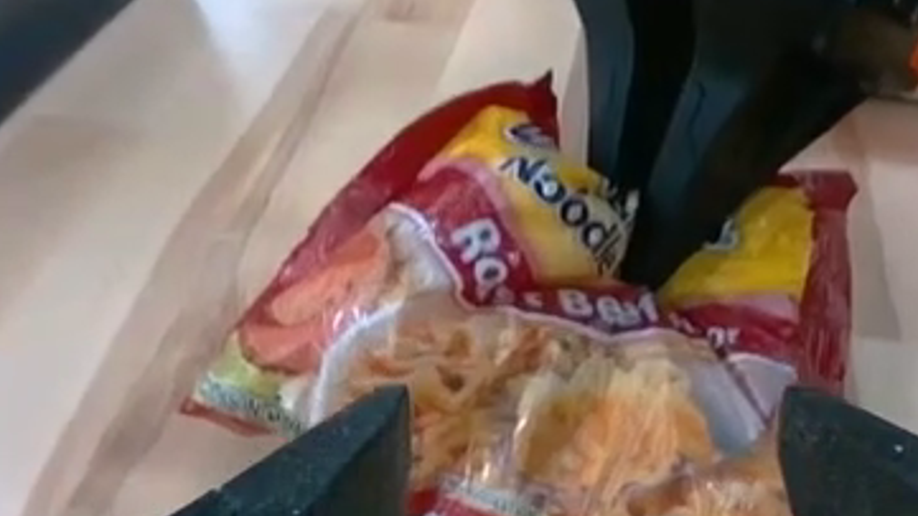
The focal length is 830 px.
Q: If the gripper moves 60mm forward, will its fingertips undershoot the red-and-yellow Maruchan packet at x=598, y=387?
A: Nope
Q: In this shot from the gripper camera, is the red-and-yellow Maruchan packet aligned to within 10mm with the direction the gripper points?
A: Nope
